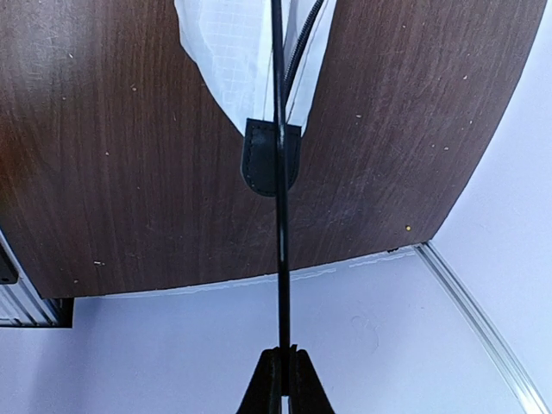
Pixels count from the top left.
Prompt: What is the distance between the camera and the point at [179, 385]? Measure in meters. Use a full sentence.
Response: The point at [179, 385] appears at a camera distance of 0.326m.

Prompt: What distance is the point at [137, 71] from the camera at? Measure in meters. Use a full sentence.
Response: The point at [137, 71] sits 0.187m from the camera.

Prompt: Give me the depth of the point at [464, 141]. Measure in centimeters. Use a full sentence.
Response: The point at [464, 141] is at a depth of 38.5cm.

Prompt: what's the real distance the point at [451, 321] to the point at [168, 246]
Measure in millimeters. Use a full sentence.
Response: The 3D distance between the point at [451, 321] and the point at [168, 246] comes to 537mm.

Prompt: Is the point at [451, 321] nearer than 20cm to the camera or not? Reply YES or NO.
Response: NO

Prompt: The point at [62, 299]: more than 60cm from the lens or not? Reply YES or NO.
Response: NO

